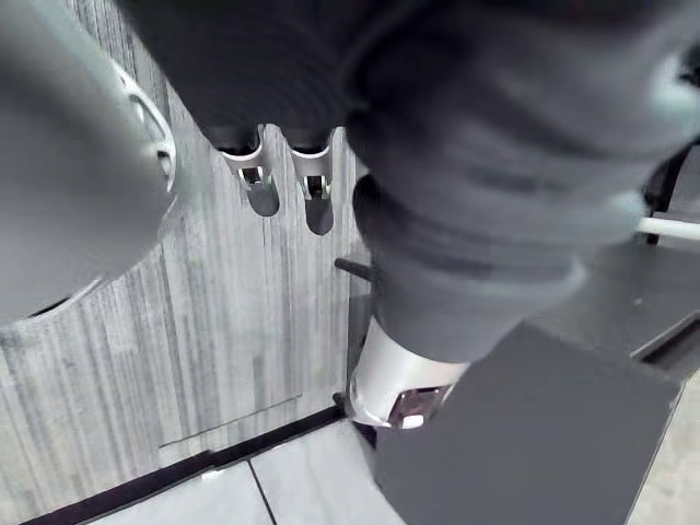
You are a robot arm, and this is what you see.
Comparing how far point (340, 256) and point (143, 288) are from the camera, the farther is point (340, 256).
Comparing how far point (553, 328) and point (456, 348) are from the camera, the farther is point (553, 328).
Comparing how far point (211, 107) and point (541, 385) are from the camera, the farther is point (541, 385).
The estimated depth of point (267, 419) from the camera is 79.1 centimeters.
